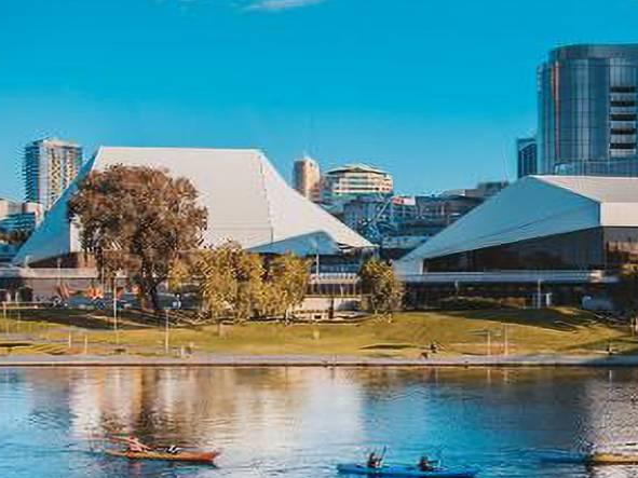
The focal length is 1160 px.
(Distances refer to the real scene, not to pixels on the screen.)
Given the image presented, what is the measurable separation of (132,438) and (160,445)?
1.95 m

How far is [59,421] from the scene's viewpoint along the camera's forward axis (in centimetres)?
7713

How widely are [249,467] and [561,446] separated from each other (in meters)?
18.7

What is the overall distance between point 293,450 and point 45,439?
1553 cm

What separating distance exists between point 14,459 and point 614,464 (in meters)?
33.1

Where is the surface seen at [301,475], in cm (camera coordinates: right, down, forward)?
(-90, 1228, 6005)

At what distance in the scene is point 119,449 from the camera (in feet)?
219

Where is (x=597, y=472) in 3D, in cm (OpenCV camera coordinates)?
(1467, 1230, 6009)

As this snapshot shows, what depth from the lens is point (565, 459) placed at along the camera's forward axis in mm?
62492

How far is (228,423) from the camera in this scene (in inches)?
2976

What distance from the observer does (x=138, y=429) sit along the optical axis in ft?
242

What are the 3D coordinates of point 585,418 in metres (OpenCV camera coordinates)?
(17.90, 12.04, 76.71)

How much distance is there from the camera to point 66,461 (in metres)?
64.6

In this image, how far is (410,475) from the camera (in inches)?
2345

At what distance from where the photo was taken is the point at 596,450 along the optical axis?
65434 mm

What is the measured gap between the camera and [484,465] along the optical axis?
6215 cm

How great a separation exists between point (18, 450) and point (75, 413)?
40.4ft

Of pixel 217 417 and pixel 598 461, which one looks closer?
pixel 598 461

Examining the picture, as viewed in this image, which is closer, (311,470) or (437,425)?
(311,470)

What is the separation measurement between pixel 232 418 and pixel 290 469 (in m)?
16.8
